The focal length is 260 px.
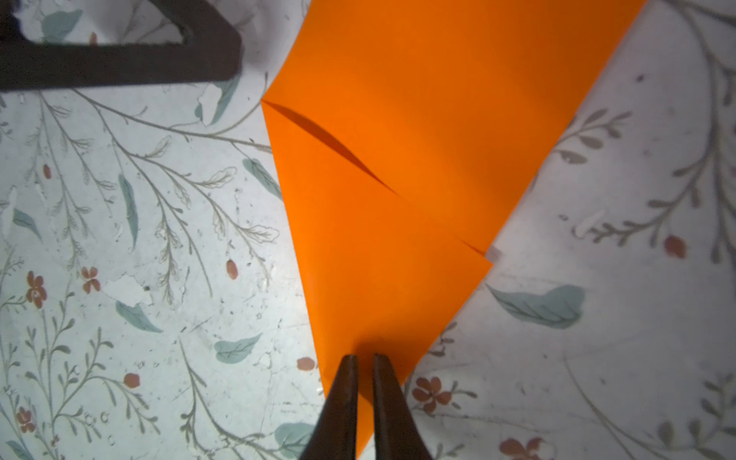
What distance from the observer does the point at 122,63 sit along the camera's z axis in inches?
2.83

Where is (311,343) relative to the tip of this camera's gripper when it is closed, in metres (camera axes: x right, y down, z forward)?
(-0.021, -0.005, 0.010)

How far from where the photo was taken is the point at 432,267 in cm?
8.9

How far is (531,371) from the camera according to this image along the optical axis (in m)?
0.085

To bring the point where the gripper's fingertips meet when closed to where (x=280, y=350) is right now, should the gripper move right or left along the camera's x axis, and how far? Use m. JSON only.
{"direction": "left", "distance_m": 0.035}

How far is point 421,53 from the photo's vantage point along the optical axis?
0.087 metres

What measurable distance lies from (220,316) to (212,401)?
0.038m

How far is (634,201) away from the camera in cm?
7.6

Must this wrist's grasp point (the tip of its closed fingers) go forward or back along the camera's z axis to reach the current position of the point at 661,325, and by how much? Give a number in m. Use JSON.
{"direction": "back", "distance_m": 0.019}

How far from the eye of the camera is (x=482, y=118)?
3.27 inches

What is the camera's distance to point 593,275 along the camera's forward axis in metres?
0.080

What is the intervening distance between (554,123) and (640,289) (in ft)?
0.175

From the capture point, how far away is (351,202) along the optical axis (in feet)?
0.312

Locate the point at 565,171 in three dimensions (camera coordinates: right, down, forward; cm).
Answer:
(6.2, -1.5, 8.0)

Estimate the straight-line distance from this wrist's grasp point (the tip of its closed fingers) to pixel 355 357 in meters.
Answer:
0.007

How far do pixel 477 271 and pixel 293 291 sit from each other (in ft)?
0.233

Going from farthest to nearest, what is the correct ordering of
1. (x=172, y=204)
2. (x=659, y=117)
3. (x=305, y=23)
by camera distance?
1. (x=172, y=204)
2. (x=305, y=23)
3. (x=659, y=117)

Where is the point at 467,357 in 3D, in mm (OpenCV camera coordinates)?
(35, 44, 90)

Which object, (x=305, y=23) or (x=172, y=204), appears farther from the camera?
(x=172, y=204)

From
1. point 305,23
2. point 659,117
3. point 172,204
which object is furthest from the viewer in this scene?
point 172,204

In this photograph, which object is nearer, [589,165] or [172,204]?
[589,165]

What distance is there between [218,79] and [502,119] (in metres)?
0.096

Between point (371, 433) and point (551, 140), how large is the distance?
0.116 metres

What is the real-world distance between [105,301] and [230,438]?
93mm

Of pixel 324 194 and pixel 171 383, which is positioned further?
pixel 171 383

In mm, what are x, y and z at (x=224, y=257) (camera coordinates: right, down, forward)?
(-63, 14, 114)

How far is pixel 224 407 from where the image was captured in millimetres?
117
